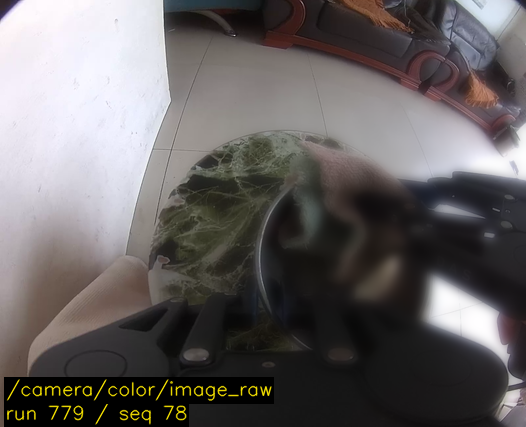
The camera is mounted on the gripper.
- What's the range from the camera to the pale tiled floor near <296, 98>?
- 41.3in
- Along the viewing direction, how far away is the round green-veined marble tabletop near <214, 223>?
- 8.0in
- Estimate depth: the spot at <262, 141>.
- 9.8in
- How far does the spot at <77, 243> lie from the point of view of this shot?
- 14.5in
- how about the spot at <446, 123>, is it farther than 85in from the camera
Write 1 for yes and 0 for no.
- 0
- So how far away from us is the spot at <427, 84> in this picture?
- 53.1in
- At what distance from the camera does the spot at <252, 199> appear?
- 8.7in
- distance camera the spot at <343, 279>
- 5.6in
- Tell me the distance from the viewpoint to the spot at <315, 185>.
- 6.0in
